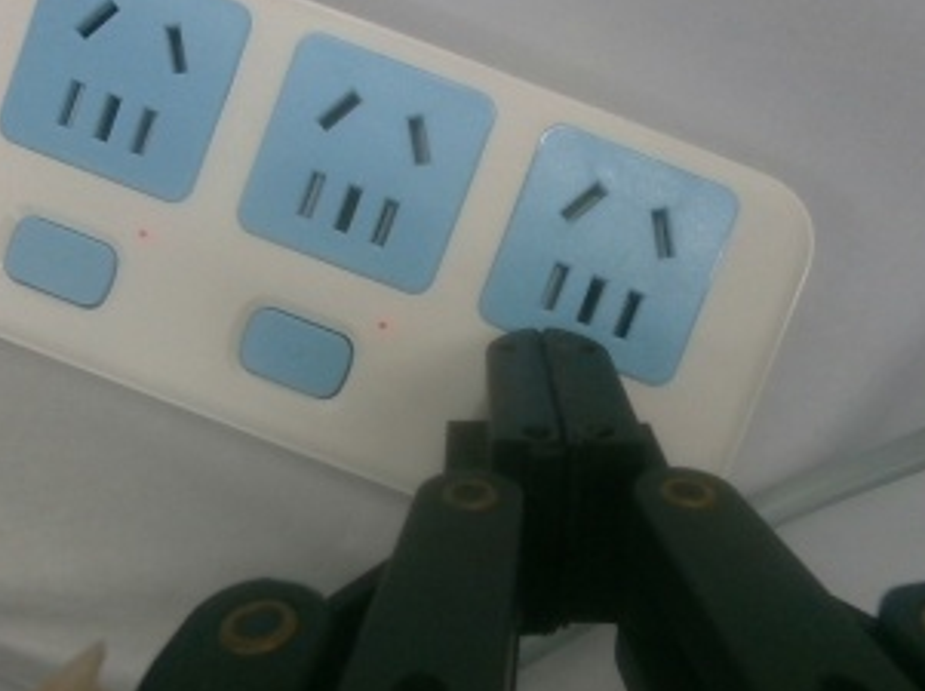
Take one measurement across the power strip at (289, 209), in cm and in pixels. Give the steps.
Actual size ≈ 6.8 cm
Edge pixels: (212, 416), (361, 22)
Size in pixels = √((361 − 212)² + (416 − 22)²) = 421 px
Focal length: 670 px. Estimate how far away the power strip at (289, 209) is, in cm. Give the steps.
Distance from the camera = focal length × actual size / size in pixels = 670 × 6.8 / 421 = 10.8 cm
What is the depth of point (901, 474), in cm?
13.5
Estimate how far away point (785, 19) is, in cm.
13.4
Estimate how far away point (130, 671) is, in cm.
14.1
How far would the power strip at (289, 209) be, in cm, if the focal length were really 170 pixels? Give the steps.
Distance from the camera = focal length × actual size / size in pixels = 170 × 6.8 / 421 = 2.7 cm
